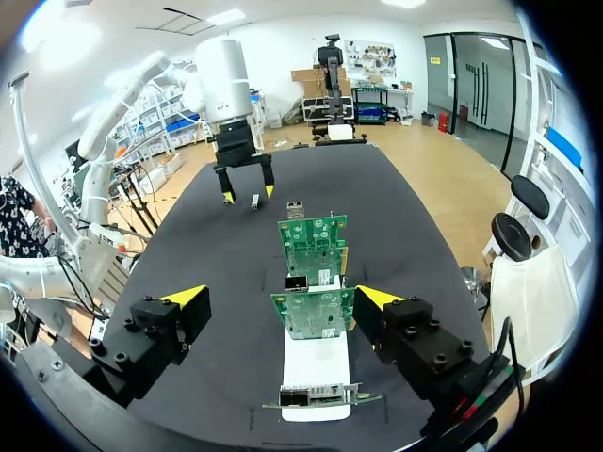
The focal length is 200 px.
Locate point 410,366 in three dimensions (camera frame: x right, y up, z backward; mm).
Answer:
(43, -52, -46)

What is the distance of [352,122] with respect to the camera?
3121 millimetres

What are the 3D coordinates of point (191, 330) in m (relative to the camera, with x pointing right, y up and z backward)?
(-0.049, -0.056, -0.080)

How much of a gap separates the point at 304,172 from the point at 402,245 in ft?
1.11

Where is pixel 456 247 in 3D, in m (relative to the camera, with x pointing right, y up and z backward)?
(1.245, -0.205, -1.080)

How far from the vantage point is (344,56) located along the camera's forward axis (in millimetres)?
2807

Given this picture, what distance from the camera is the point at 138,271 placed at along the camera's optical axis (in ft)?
1.16

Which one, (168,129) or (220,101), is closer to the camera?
(220,101)

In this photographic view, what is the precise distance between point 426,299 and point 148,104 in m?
5.42

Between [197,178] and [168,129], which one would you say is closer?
[197,178]

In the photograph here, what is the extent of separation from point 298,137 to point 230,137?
2895 millimetres

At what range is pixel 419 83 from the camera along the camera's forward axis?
2945mm

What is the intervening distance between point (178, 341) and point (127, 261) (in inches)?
51.52

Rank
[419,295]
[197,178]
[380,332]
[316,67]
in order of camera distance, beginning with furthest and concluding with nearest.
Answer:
[316,67] → [197,178] → [419,295] → [380,332]

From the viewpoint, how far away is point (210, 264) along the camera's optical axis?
350 mm

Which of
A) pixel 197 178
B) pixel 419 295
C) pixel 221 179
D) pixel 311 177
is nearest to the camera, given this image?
pixel 419 295

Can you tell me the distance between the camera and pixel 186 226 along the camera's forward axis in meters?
0.45

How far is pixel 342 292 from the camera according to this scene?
12.4cm

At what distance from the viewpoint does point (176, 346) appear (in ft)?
0.21

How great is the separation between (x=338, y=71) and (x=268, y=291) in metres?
3.77

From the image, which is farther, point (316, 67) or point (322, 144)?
point (316, 67)

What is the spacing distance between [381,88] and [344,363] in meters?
4.29

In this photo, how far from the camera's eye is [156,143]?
3.77 metres
